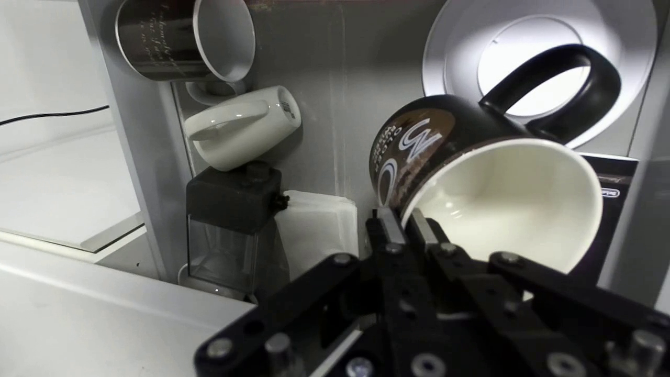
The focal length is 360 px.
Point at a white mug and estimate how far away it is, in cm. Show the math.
Position in the image: (246, 131)
Edges: (196, 149), (297, 104)
Span in pixels = sqrt((297 - 196)^2 + (149 - 104)^2) = 111 px
Actual span: about 11.6 cm
Distance from the camera = focal length * actual span / span in pixels = 360 * 11.6 / 111 = 37.6 cm
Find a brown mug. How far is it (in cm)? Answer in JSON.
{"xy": [162, 44], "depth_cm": 32.6}
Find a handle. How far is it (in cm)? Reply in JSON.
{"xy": [604, 97], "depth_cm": 14.4}
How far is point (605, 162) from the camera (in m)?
0.300
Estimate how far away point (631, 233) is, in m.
0.307
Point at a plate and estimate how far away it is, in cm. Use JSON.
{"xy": [444, 57], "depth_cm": 31.4}
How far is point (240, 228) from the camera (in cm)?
39.7
